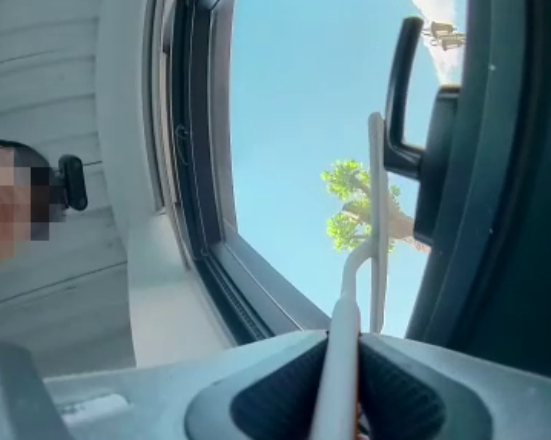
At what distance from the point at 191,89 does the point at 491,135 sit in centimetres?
69.4

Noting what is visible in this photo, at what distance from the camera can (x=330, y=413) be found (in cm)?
6.6

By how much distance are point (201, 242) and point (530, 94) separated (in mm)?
811

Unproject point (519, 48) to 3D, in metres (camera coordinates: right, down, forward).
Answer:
(0.087, -0.069, 0.044)

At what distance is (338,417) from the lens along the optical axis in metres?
0.063

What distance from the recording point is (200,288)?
70.7cm

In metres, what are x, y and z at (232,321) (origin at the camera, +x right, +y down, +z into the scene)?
(-0.110, 0.239, 0.551)

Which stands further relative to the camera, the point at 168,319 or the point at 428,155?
the point at 168,319

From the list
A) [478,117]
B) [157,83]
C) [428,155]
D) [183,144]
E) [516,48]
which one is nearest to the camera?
[516,48]

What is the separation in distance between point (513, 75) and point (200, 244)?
816mm

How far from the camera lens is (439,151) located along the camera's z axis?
0.110 meters

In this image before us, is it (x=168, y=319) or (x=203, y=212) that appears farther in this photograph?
(x=203, y=212)

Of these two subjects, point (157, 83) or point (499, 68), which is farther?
point (157, 83)

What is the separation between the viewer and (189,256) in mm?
810

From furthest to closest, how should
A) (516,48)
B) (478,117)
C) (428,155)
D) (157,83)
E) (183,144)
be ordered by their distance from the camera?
(183,144)
(157,83)
(428,155)
(478,117)
(516,48)

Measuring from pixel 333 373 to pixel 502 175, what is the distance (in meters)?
0.108

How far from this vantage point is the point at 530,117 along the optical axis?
50 mm

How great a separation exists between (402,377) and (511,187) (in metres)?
0.088

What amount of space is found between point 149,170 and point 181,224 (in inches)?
26.73

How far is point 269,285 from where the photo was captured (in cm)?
60.4

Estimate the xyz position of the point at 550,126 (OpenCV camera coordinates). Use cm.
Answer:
(9.8, -3.7, 4.4)

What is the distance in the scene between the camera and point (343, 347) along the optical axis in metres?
0.092

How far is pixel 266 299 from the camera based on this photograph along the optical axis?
1.774 feet
